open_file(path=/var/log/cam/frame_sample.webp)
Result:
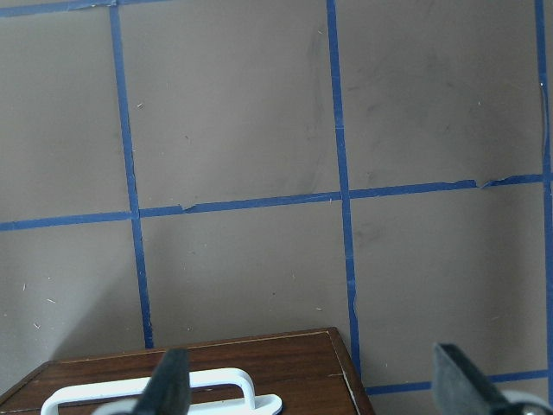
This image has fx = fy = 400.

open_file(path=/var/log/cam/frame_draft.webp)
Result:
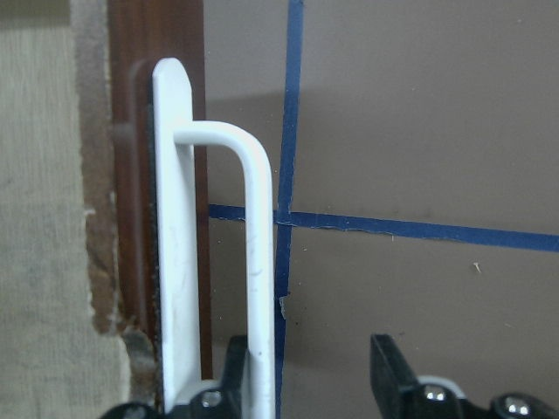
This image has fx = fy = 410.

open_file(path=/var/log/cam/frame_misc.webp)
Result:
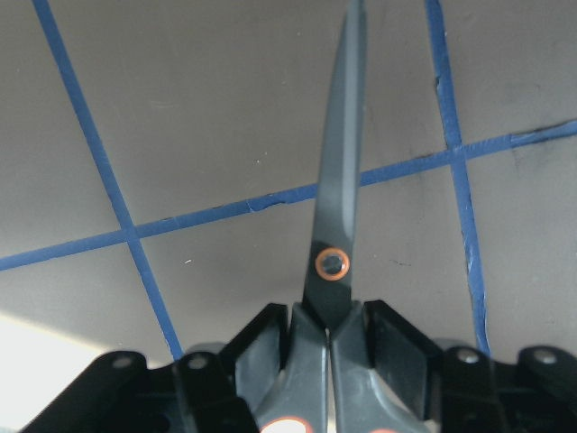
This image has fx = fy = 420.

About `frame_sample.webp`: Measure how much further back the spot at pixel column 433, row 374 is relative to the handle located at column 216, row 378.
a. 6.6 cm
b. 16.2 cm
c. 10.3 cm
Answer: b
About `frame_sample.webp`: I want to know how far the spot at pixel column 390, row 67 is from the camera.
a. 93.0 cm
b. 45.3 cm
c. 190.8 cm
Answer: b
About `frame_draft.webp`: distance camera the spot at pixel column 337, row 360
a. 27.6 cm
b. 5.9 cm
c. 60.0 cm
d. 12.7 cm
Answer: a
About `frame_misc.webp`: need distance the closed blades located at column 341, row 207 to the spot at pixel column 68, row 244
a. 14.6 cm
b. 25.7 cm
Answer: b
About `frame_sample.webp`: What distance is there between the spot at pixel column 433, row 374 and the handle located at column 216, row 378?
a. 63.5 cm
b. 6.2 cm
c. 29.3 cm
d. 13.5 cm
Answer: c
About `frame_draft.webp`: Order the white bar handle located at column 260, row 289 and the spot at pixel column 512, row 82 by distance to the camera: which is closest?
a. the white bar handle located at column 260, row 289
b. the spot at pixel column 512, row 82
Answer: a
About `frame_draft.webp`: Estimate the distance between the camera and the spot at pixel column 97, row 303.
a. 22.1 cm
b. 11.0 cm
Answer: b
